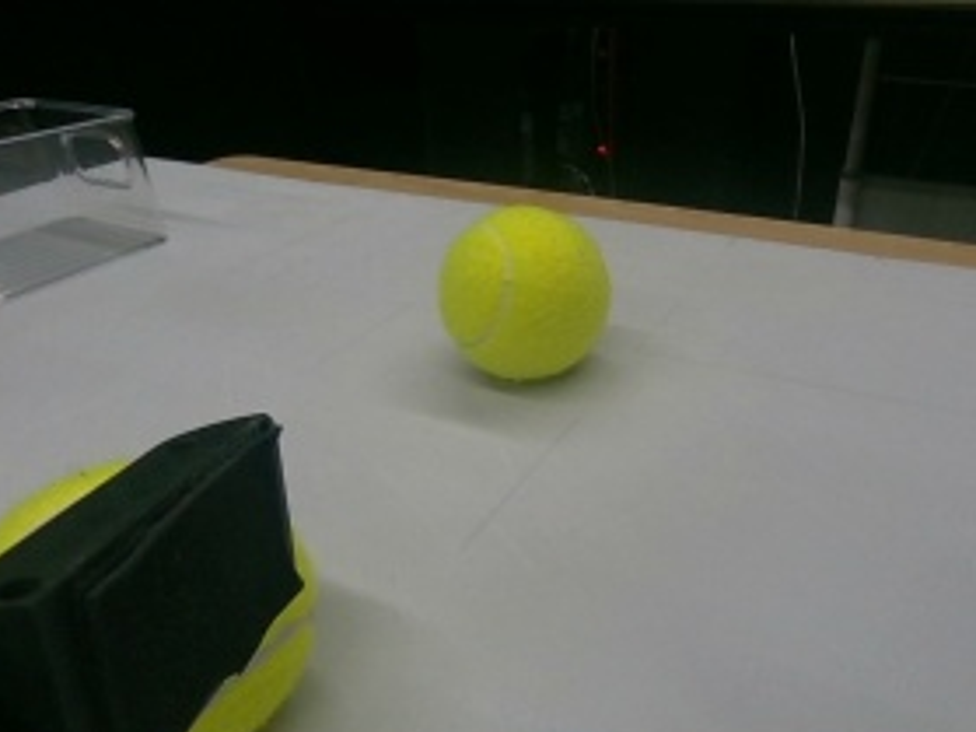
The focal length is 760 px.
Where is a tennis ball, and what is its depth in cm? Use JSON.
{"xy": [522, 278], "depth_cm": 26.4}
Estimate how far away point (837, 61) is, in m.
1.420
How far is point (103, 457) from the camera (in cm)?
26.5
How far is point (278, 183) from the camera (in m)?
0.544
